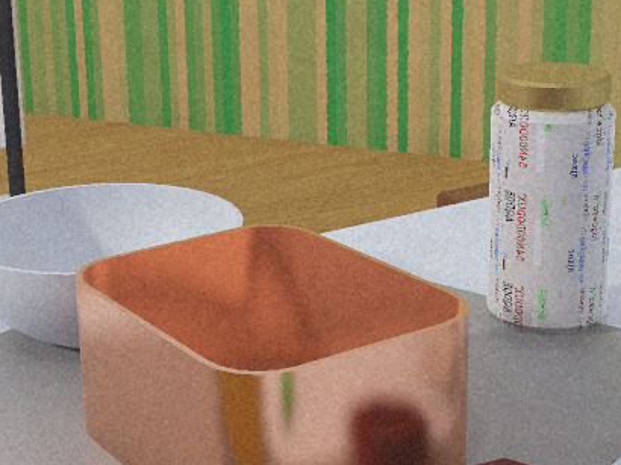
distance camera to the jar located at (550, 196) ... 69.5 cm
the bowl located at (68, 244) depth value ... 79.1 cm
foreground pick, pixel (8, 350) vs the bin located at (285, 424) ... the bin located at (285, 424)
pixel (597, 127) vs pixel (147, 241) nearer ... pixel (597, 127)
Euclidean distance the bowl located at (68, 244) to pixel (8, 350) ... 10.0 cm
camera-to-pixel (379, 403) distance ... 53.2 cm
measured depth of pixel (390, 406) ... 53.6 cm
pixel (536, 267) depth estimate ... 70.9 cm
